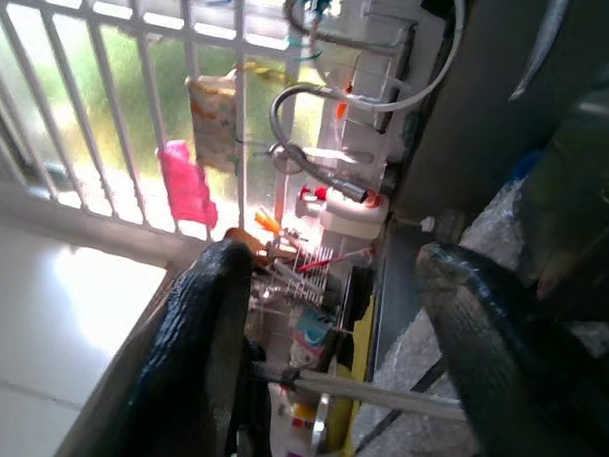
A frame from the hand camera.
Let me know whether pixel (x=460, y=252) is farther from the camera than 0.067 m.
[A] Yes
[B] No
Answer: A
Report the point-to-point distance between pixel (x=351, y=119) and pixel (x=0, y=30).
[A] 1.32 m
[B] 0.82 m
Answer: B
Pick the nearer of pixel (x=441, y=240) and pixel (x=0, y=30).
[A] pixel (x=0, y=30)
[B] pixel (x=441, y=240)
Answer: B
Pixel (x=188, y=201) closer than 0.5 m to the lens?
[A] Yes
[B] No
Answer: B
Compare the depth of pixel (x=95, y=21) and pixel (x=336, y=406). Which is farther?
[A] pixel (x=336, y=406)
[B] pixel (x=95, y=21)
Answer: B
